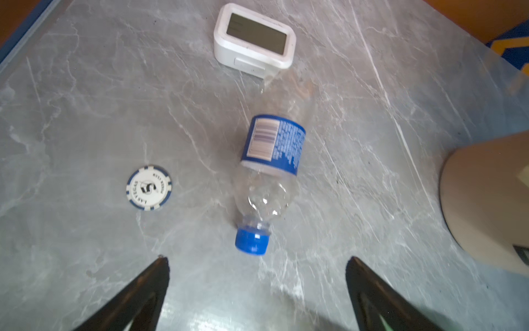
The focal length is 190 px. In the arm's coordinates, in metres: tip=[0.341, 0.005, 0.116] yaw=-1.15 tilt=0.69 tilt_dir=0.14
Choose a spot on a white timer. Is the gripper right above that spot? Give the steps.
White timer: pixel (254, 40)
Going straight down, the gripper lands at: (238, 241)
Offset right in the picture ≈ 0.015 m
Offset up in the picture ≈ 0.192 m
Picture right, in the arm's axes = (cos(yaw), sin(yaw)) = (cos(-1.15), sin(-1.15)) = (0.408, -0.913)
Picture up, in the arm's axes = (-sin(yaw), cos(yaw)) = (0.913, 0.408)
Move = offset right * picture right + offset up * picture up = 0.015 * (0.408, -0.913) + 0.192 * (0.913, 0.408) = (0.181, 0.065) m
New position = tip + move = (0.341, 0.005) + (0.181, 0.065) = (0.522, 0.070) m
Length of the move = sqrt(0.181^2 + 0.065^2) = 0.192 m
Lined up (within 0.02 m)? 0.192 >= 0.02, so no
